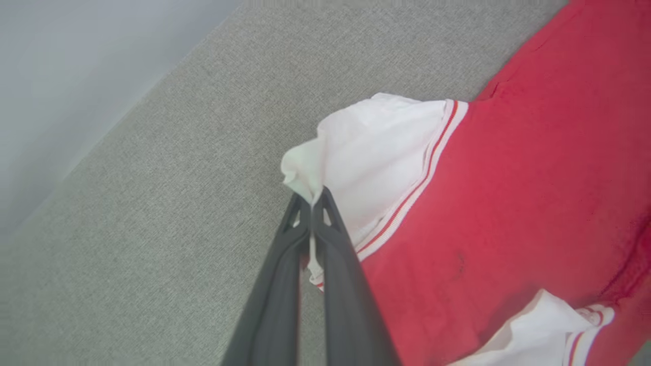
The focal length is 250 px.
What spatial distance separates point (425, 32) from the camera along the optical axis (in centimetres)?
21.3

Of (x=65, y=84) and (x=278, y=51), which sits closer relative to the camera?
(x=278, y=51)

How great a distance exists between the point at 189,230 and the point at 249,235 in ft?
0.160

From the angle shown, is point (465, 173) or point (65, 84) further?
point (65, 84)

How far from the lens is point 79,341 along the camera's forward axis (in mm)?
184

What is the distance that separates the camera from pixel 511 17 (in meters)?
0.214

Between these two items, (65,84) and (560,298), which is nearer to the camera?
(560,298)

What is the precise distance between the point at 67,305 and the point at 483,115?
1.226 feet

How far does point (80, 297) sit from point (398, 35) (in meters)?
0.344

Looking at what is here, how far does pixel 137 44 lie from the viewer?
30.9 cm

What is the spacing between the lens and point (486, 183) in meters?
0.194

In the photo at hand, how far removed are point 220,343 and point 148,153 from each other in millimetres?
163

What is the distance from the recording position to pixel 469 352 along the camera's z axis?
0.175 metres

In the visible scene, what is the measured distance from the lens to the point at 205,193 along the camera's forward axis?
0.647 ft

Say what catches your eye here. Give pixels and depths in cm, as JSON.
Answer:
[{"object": "pale strip", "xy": [61, 75], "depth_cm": 28.3}]

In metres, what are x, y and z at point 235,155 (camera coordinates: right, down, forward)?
(-0.073, -0.016, 0.201)

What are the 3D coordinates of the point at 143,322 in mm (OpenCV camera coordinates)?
(-140, 114, 184)

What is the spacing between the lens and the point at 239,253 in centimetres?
18.9
